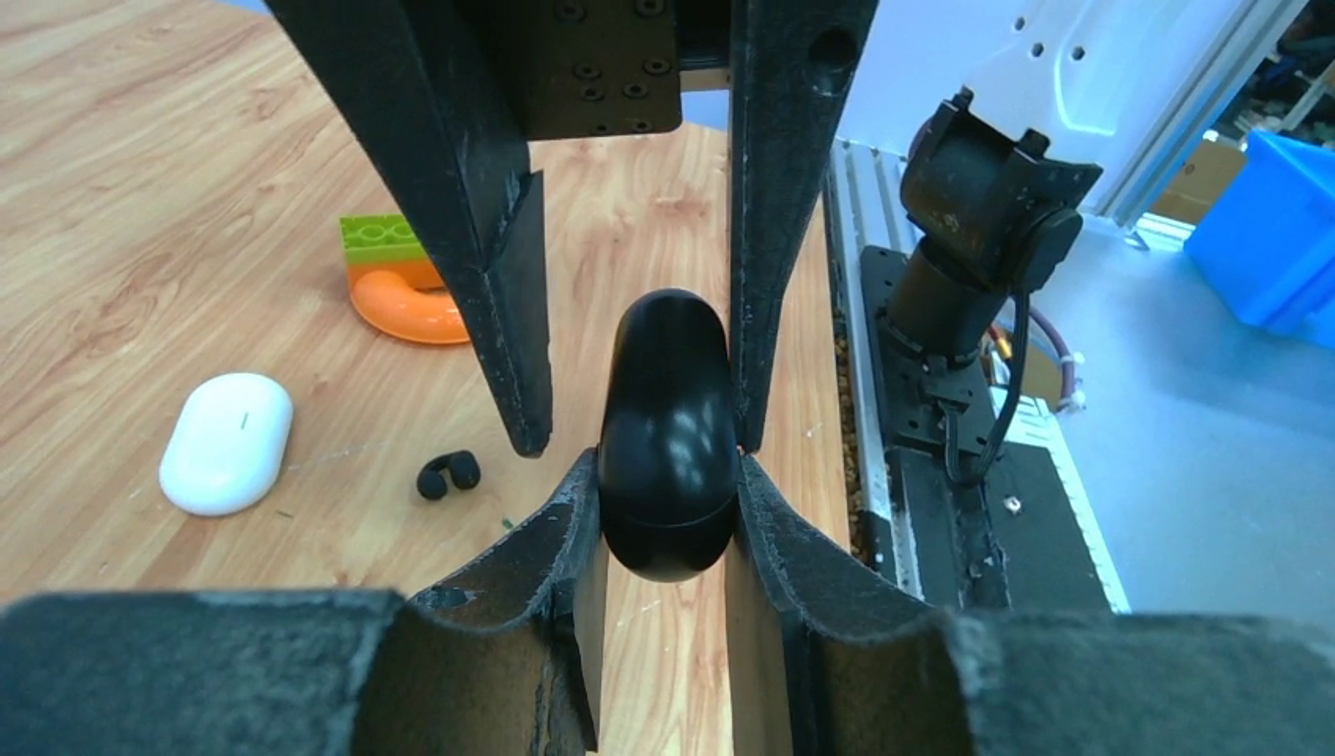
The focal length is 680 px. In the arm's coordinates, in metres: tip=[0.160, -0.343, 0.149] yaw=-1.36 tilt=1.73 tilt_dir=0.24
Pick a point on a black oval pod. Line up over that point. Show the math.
Black oval pod: at (669, 463)
Spot straight below the gripper: (673, 464)
Gap right in the picture ≈ -0.004 m
Gap up in the picture ≈ -0.026 m
Picture right, in the arm's axes = (cos(yaw), sin(yaw)) = (cos(-1.36), sin(-1.36)) = (0.209, -0.978)
Picture up, in the arm's axes = (-sin(yaw), cos(yaw)) = (0.978, 0.209)
Move = gap right × picture right + gap up × picture up = -0.004 × (0.209, -0.978) + (-0.026) × (0.978, 0.209) = (-0.026, -0.002) m
Goal = tip + move = (0.160, -0.343) + (-0.026, -0.002) = (0.134, -0.345) m
Distance to move = √((-0.026)² + (-0.002)²) = 0.026 m
Lined up to begin with (within 0.02 m)? 0.026 ≥ 0.02, so no
